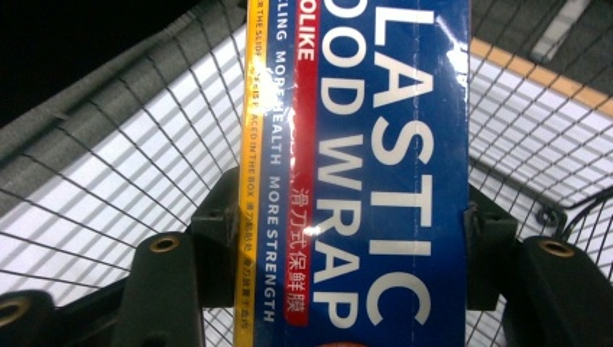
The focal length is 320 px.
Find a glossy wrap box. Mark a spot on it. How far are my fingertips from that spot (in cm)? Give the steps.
Where the fingertips would meet: at (330, 191), depth ≈ 11.2 cm
Glossy wrap box: at (352, 276), depth ≈ 6.3 cm
Ahead = object depth - fingertip depth = 6.3 - 11.2 = -4.9 cm
Right of the fingertips ≈ 0.0 cm
Down from the fingertips ≈ 1.4 cm
Straight-line distance = √(ahead² + right² + down²) = √((-4.9)² + 0.0² + 1.4²) = 5.1 cm
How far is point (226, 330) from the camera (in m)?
0.213
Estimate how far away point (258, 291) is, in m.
0.064
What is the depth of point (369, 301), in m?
0.063
